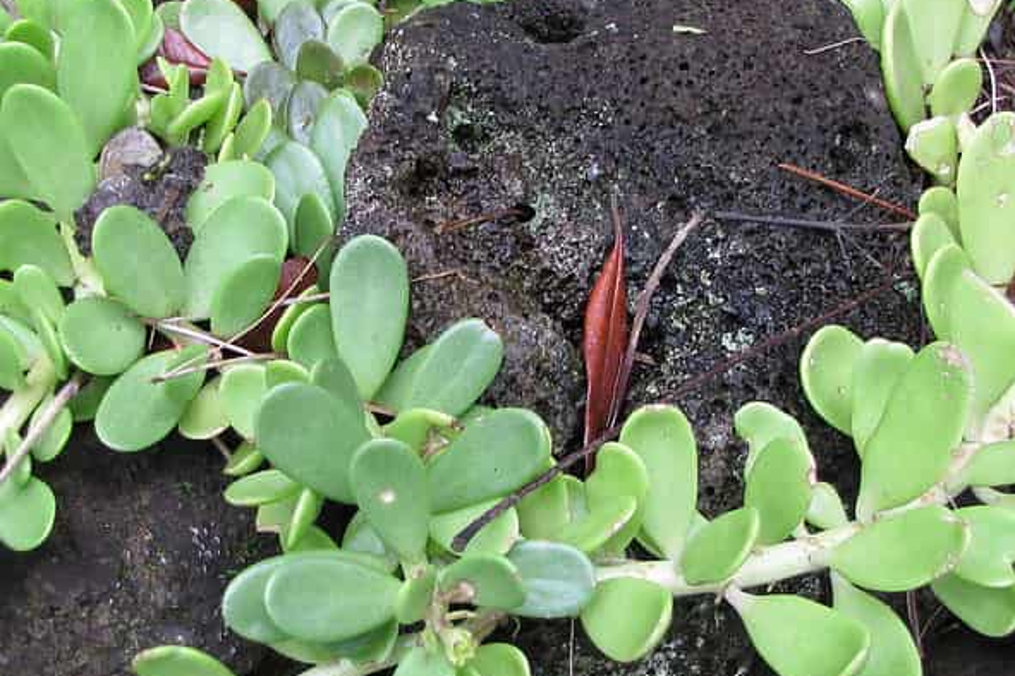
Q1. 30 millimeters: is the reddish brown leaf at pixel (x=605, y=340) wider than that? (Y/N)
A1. N.

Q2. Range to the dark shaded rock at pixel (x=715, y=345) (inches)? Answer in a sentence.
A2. Seen from the camera, the dark shaded rock at pixel (x=715, y=345) lies at a depth of 17 inches.

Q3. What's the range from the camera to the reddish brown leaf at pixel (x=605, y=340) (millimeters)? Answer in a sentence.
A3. The z-distance from the camera to the reddish brown leaf at pixel (x=605, y=340) is 428 millimeters.

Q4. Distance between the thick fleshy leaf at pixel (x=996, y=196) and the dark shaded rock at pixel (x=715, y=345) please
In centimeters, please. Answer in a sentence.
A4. The 3D distance between the thick fleshy leaf at pixel (x=996, y=196) and the dark shaded rock at pixel (x=715, y=345) comes to 8 centimeters.

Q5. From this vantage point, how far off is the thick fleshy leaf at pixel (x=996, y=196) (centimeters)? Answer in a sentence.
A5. The thick fleshy leaf at pixel (x=996, y=196) has a depth from the camera of 42 centimeters.

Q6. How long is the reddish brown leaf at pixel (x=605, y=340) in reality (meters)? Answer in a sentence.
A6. Measured end to end, the reddish brown leaf at pixel (x=605, y=340) is approximately 0.06 meters.

